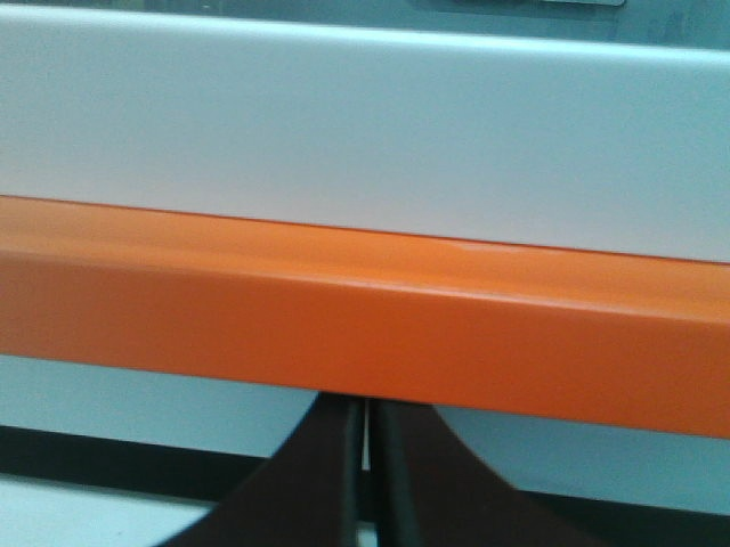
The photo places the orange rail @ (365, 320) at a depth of 0.103 metres.
